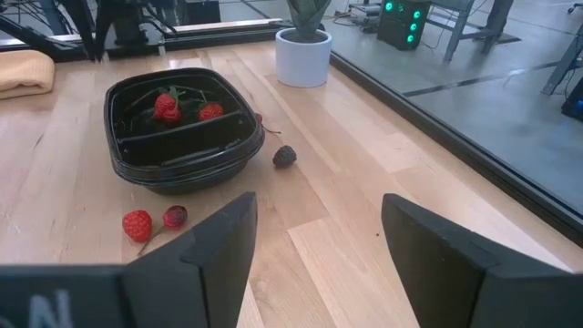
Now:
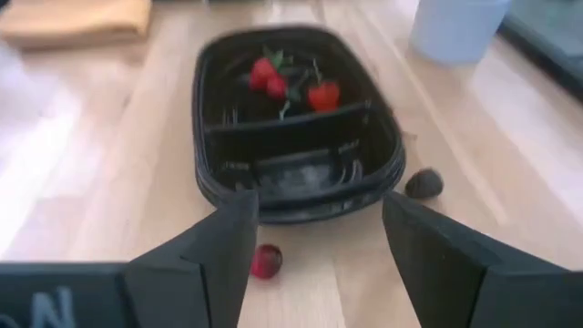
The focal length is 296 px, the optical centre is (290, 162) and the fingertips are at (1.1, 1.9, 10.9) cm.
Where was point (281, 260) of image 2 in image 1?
[186, 213]
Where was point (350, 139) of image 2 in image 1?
[233, 139]
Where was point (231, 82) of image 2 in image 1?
[137, 113]
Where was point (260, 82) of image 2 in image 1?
[162, 111]
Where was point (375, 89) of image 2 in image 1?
[247, 105]
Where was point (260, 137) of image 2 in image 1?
[162, 141]
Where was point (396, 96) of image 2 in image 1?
[267, 111]
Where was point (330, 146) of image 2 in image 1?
[219, 145]
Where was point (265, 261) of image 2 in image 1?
[174, 216]
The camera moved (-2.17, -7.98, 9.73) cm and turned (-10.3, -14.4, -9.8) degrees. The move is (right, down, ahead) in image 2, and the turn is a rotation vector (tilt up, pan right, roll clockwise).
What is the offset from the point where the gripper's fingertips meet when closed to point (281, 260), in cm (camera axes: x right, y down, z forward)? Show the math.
Same point in image 1: (186, 213)
Lens distortion: small
Without the rotation = (186, 213) rotated by (10.3, 14.4, 9.8) degrees = (263, 147)
Disparity in y = 147 - 260 = -113 px
Pixels from centre = 147 - 162 = -15 px
Depth = (focal length * move down - pixels from centre * move ahead) / disparity = (296 * (-7.98) - (-15) * 9.73) / (-113) = (-2362.08 - (-145.95)) / (-113) = -2216.13 / (-113) = 19.6 cm
Right of the camera = (x - centre x) * depth / focal length = (281 - 290) * 19.6 / 296 = -0.6 cm
Down from the camera = (y - centre y) * depth / focal length = (260 - 162) * 19.6 / 296 = 6.5 cm
Offset = (right, down, depth) - fingertips = (-0.6, 6.5, 19.6) - (1.1, 1.9, 10.9) = (-1.7, 4.6, 8.7) cm
Between the fingers? no
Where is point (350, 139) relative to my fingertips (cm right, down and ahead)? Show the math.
Same point in image 1: (233, 139)
Lens distortion: small
Without the rotation = (233, 139) rotated by (10.3, 14.4, 9.8) degrees = (317, 82)
Disparity in y = 82 - 139 = -57 px
Pixels from centre = 82 - 162 = -80 px
Depth = (focal length * move down - pixels from centre * move ahead) / disparity = (296 * (-7.98) - (-80) * 9.73) / (-57) = (-2362.08 - (-778.4)) / (-57) = -1583.68 / (-57) = 27.8 cm
Right of the camera = (x - centre x) * depth / focal length = (350 - 290) * 27.8 / 296 = 5.6 cm
Down from the camera = (y - centre y) * depth / focal length = (139 - 162) * 27.8 / 296 = -2.2 cm
Offset = (right, down, depth) - fingertips = (5.6, -2.2, 27.8) - (1.1, 1.9, 10.9) = (4.5, -4.1, 16.9) cm
Between the fingers? no
